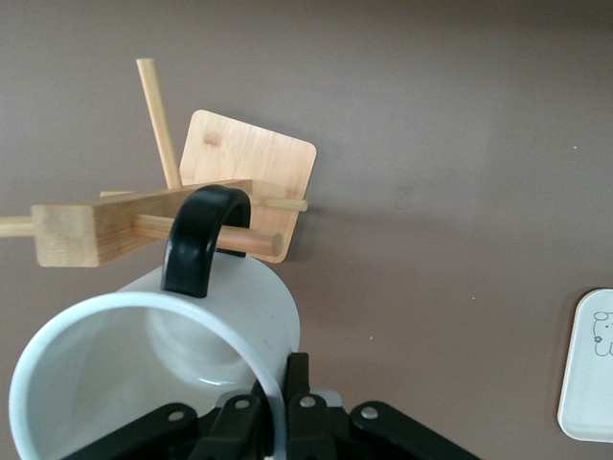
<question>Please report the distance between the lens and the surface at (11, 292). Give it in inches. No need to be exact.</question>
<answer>That's 20 in.</answer>
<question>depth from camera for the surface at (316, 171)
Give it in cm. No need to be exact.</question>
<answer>46 cm.</answer>
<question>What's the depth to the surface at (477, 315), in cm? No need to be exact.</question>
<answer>Depth: 49 cm.</answer>
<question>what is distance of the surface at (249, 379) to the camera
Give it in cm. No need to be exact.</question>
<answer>The depth is 21 cm.</answer>
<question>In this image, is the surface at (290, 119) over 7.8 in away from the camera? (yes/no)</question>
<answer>yes</answer>
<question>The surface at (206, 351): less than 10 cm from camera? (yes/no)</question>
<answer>no</answer>
